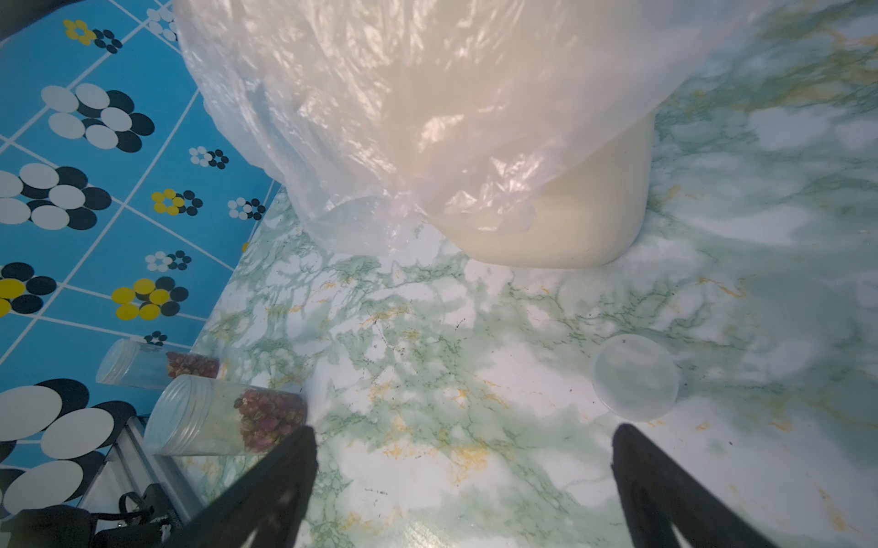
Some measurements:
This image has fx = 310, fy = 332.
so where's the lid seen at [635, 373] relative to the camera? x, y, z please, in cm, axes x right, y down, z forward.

(13.2, 7.3, 22.6)

